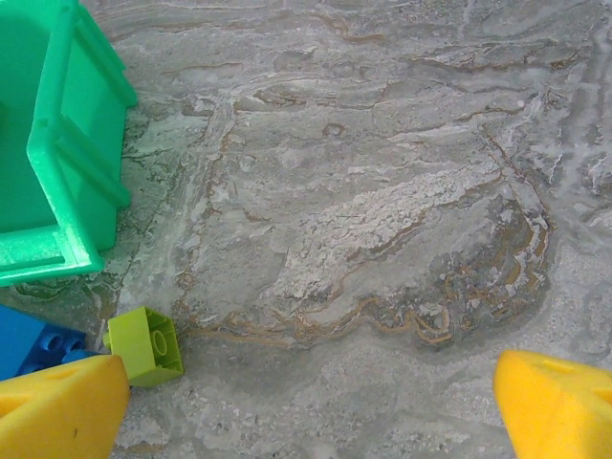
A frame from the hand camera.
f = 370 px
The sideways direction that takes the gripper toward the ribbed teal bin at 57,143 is left.
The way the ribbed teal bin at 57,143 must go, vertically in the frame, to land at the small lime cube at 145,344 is down.
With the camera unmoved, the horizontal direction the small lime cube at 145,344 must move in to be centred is right.
